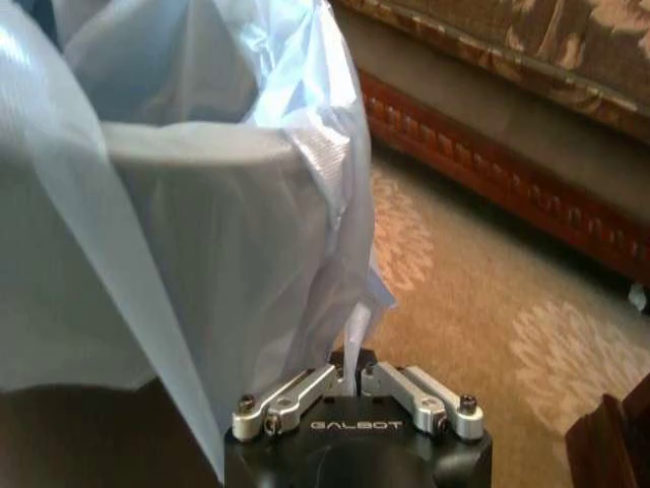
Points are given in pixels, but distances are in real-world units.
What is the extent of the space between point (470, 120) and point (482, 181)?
9.6cm

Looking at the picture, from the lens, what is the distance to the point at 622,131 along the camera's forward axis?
0.58m

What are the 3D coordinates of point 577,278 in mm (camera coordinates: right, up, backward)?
(564, -48, -740)

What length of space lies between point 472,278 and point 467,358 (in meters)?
0.17

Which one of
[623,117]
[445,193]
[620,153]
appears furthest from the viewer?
[445,193]

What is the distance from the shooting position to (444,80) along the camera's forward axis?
660 millimetres

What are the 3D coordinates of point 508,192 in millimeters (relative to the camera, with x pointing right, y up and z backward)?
(367, 87, -669)

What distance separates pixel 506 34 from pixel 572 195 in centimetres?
28.7

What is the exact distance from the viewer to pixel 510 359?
0.51 metres

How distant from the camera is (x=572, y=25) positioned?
49.3 centimetres

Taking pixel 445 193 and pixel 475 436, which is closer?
pixel 475 436

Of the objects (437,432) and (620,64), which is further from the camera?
(620,64)

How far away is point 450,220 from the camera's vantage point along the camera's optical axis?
0.75 metres

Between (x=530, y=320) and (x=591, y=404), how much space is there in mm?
129

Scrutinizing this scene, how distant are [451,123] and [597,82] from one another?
23.7cm

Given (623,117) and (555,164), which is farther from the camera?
(555,164)

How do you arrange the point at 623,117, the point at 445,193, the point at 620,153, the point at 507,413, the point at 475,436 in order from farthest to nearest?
the point at 445,193, the point at 620,153, the point at 623,117, the point at 507,413, the point at 475,436

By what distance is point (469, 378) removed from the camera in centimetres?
45.9

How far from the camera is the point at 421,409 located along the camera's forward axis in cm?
12.6

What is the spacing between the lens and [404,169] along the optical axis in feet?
2.85

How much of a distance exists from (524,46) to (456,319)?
342mm

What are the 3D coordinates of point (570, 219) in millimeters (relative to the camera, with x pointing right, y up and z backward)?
(479, 45, -648)

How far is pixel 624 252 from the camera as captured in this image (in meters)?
0.63
